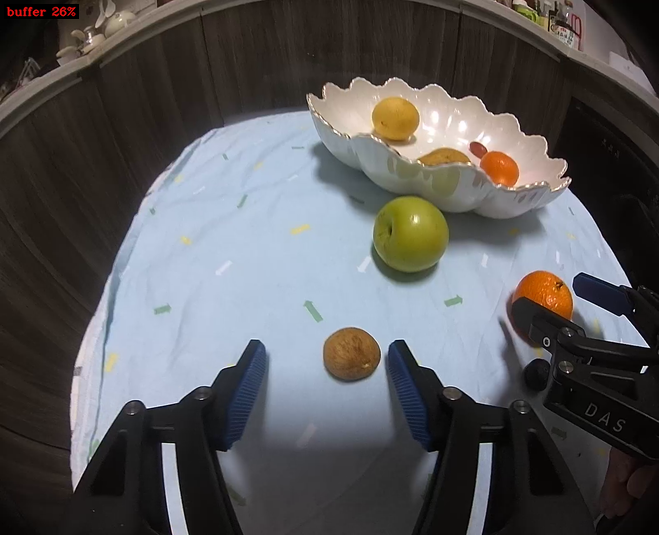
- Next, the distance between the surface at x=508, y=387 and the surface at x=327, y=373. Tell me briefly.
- About 10.8 centimeters.
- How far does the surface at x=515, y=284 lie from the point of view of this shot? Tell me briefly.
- Maybe 15.2 centimeters.
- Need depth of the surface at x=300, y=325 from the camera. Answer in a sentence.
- Its depth is about 14.1 centimeters.
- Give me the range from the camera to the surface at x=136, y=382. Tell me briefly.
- 11.3 centimeters.
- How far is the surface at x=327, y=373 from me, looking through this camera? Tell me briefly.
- Somewhere near 12.4 centimeters.
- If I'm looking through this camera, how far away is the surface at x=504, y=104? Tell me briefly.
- Looks like 43.8 centimeters.
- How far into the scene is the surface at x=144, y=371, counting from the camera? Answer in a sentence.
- I'd estimate 11.8 centimeters.
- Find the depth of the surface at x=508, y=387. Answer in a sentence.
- That's 11.1 centimeters.
